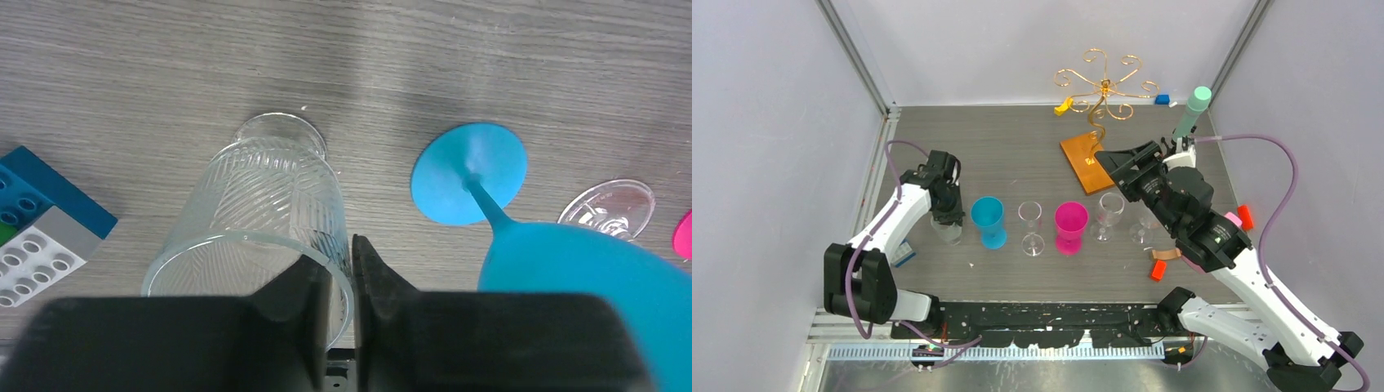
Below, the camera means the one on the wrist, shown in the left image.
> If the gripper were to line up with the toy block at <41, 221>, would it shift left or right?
left
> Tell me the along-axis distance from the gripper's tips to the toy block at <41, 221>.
2.6 cm
